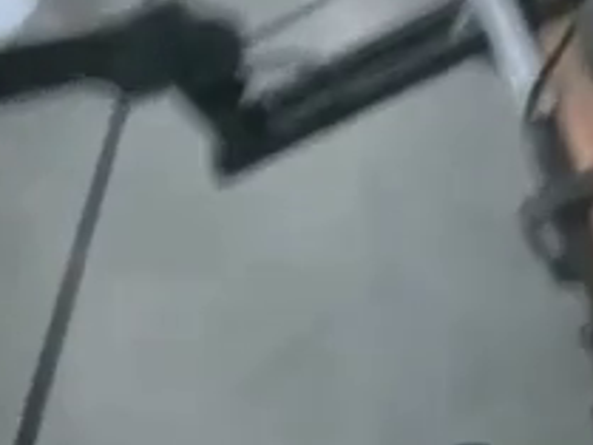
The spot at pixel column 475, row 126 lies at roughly 232 centimetres from the camera.
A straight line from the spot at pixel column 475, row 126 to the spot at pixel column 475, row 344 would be 72 centimetres long.
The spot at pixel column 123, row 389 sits 240 centimetres from the camera.
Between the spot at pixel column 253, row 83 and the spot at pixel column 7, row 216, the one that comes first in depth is the spot at pixel column 253, row 83.
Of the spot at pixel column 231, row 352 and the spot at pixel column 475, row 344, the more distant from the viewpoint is the spot at pixel column 231, row 352.
